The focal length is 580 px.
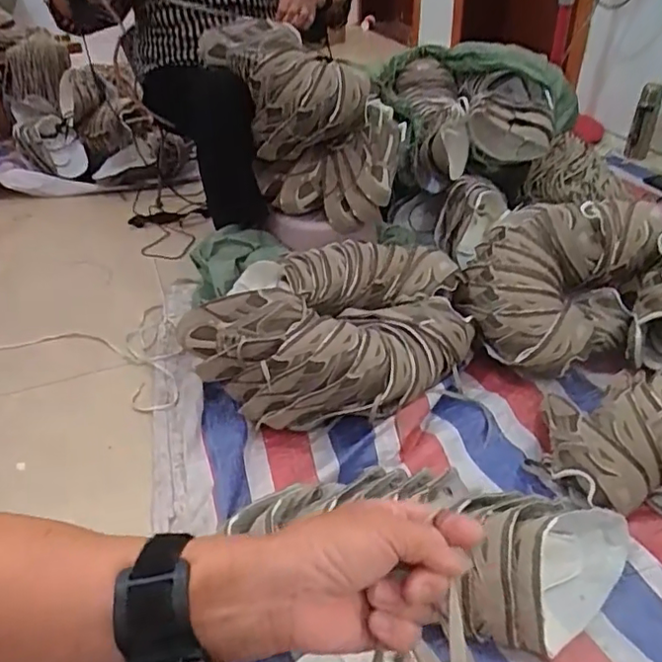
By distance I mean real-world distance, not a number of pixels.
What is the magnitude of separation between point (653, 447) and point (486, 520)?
0.965 feet

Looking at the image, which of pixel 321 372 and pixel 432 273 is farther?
pixel 432 273

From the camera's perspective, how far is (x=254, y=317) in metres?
1.02

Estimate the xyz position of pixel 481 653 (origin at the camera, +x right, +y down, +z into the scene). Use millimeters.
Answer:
(185, 396, 713)

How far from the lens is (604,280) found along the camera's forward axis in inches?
44.71

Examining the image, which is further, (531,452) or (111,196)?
(111,196)

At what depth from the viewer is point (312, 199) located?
127.0 centimetres

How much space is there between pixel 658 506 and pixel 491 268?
1.603 ft

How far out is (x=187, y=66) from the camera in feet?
5.18

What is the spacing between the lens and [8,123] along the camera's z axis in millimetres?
2305

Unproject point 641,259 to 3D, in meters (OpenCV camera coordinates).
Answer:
(0.587, -0.135, 1.097)

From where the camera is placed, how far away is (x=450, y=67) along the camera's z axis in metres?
1.59

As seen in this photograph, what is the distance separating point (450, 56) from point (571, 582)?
1347 mm

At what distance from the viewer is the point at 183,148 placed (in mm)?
1780

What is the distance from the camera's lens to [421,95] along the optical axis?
155.5 centimetres

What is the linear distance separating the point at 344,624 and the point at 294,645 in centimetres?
2.6

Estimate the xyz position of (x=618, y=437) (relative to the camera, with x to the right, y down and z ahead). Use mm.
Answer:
(416, 154, 843)

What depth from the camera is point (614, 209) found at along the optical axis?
1.11m

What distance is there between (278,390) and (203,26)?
3.245 feet

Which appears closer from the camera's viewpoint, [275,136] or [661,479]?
[661,479]

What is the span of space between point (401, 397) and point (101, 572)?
2.506 ft

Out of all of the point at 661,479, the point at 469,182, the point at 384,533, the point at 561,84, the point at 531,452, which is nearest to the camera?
the point at 384,533

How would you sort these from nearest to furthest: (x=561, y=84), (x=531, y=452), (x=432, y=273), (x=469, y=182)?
(x=531, y=452), (x=432, y=273), (x=469, y=182), (x=561, y=84)
